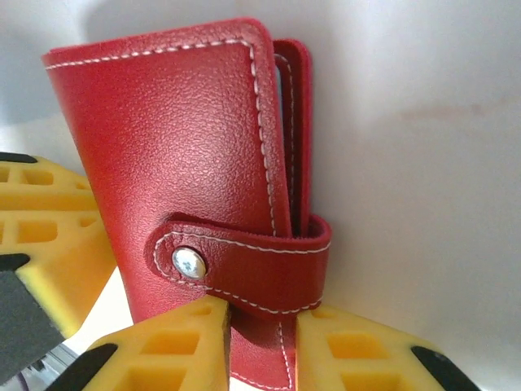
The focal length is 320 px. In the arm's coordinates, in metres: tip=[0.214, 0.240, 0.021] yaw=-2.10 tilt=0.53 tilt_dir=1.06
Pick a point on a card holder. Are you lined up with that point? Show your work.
Card holder: pixel (180, 138)
Where the gripper would land: (263, 309)
Offset right in the picture ≈ -0.014 m
Offset up in the picture ≈ 0.052 m
Picture right, in the arm's axes = (cos(yaw), sin(yaw)) = (cos(-2.10), sin(-2.10)) = (-0.505, -0.863)
Picture up, in the arm's axes = (-sin(yaw), cos(yaw)) = (0.863, -0.505)
Move = offset right * picture right + offset up * picture up = -0.014 * (-0.505, -0.863) + 0.052 * (0.863, -0.505) = (0.052, -0.014) m
Goal = tip + move = (0.214, 0.240) + (0.052, -0.014) = (0.266, 0.226) m
Distance to move = sqrt(0.052^2 + (-0.014)^2) = 0.054 m
Lined up (within 0.02 m)? 0.054 >= 0.02, so no
